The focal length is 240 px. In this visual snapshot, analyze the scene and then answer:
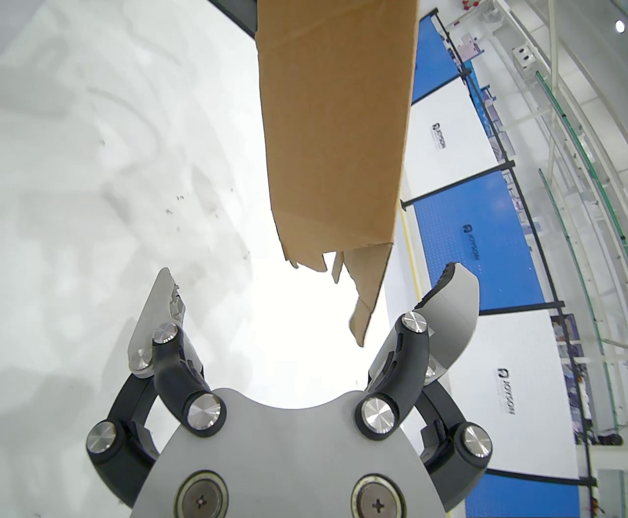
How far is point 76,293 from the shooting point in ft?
0.547

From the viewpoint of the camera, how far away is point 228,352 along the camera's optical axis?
0.232 metres

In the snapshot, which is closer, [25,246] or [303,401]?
[25,246]

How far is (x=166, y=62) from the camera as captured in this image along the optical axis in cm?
26.0

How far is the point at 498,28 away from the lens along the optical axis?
3.178m

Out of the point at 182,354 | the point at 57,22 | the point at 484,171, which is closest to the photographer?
the point at 182,354

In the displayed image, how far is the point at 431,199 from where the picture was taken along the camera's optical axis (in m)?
2.693

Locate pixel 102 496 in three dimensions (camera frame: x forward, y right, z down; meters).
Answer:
(0.147, -0.126, 0.159)

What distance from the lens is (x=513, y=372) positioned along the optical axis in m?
1.943

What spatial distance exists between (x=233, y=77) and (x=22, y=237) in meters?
0.316

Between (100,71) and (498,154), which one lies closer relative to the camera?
(100,71)

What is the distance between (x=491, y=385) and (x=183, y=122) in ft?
9.852

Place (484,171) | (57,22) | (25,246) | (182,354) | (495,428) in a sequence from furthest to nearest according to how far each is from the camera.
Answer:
(484,171), (495,428), (57,22), (25,246), (182,354)

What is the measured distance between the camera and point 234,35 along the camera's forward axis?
350 mm

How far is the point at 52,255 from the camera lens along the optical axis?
162mm

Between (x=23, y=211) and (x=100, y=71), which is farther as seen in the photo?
(x=100, y=71)

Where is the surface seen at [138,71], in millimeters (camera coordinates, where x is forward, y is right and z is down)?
(234, -160, -196)

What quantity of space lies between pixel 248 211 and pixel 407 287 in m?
2.420

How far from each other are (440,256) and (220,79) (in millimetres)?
2861

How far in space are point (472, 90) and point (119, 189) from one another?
3.711 m

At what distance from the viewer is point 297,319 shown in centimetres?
30.3

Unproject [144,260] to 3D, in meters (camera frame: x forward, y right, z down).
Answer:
(0.202, -0.125, 0.002)

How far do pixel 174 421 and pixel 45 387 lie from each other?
0.292 feet
